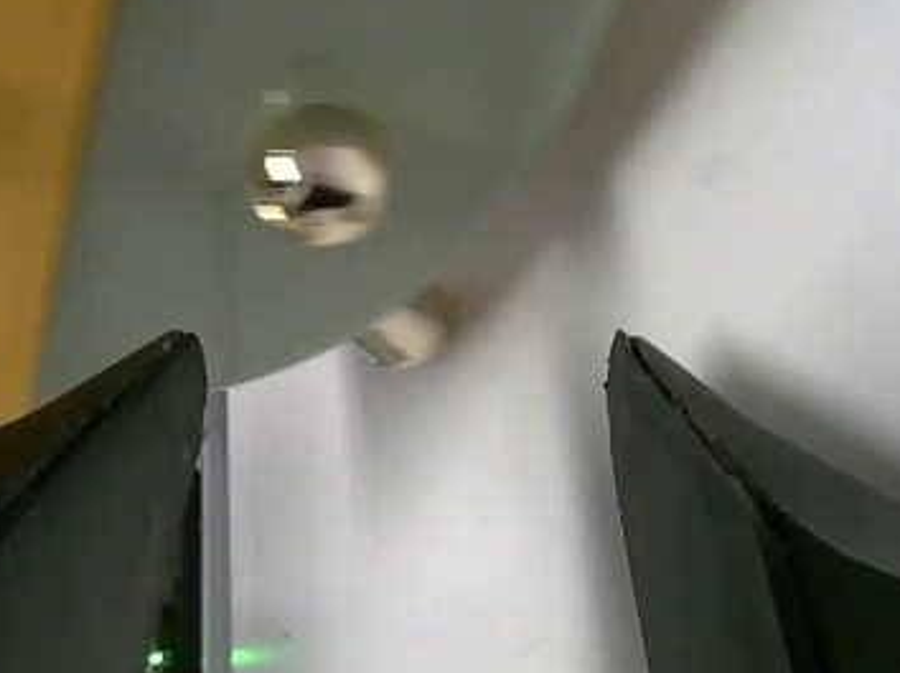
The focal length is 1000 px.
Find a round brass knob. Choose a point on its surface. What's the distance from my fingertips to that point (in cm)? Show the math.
Where the fingertips would meet: at (405, 357), depth ≈ 14.9 cm
Round brass knob: at (321, 179), depth ≈ 15.8 cm
Forward = object depth - fingertip depth = 15.8 - 14.9 = 0.9 cm
Right of the fingertips ≈ -1.4 cm
Down from the fingertips ≈ -2.7 cm
Distance = √(forward² + right² + down²) = √(0.9² + (-1.4)² + (-2.7)²) = 3.2 cm
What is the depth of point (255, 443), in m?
0.424
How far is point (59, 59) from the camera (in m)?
0.140
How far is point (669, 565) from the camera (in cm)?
11.0
